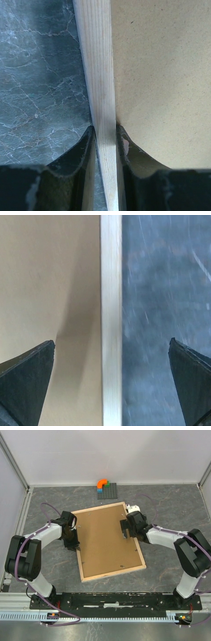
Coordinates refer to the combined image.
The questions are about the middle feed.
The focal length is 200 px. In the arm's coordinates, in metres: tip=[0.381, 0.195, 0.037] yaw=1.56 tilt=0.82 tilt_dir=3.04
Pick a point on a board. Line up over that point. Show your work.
Board: at (1, 279)
Where the gripper would land: (108, 339)
Offset right in the image: about -0.087 m
Offset up in the image: about 0.050 m
Image right, in the arm's axes = (cos(yaw), sin(yaw)) = (cos(1.56), sin(1.56)) = (0.011, 1.000)
Image up, in the arm's axes = (-sin(yaw), cos(yaw)) = (-1.000, 0.011)
Move = offset right * image right + offset up * image up = -0.087 * (0.011, 1.000) + 0.050 * (-1.000, 0.011) = (-0.051, -0.086) m
Target = tip + move = (0.381, 0.195) + (-0.051, -0.086) = (0.330, 0.109) m
Length of the move = sqrt((-0.051)^2 + (-0.086)^2) = 0.100 m
Already lined up (within 0.02 m)? 0.100 >= 0.02, so no
